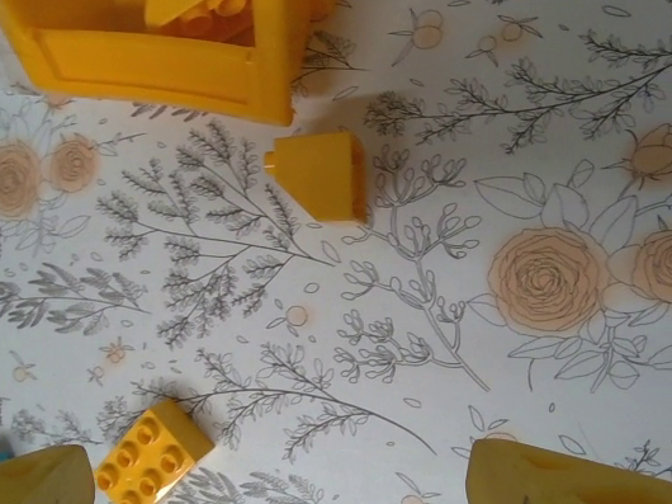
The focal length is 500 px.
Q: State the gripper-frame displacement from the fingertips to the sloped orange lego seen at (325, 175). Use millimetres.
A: 18 mm right / 30 mm up / 105 mm forward
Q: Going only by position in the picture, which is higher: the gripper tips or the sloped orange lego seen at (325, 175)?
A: the sloped orange lego seen at (325, 175)
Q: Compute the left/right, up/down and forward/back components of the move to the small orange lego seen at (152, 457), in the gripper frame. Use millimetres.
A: 54 mm left / 92 mm down / 94 mm forward
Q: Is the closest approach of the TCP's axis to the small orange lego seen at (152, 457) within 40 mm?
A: nope
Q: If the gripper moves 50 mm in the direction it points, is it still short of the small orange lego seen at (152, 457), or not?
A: yep
